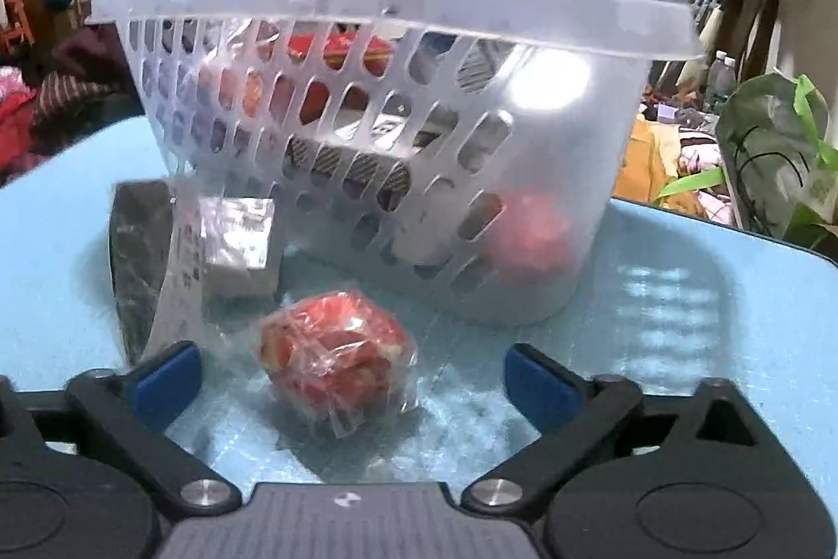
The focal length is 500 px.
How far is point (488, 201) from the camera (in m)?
0.16
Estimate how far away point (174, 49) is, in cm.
20.4
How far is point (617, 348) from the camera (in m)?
0.17
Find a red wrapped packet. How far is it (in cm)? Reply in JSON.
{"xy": [338, 361], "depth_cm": 13.5}
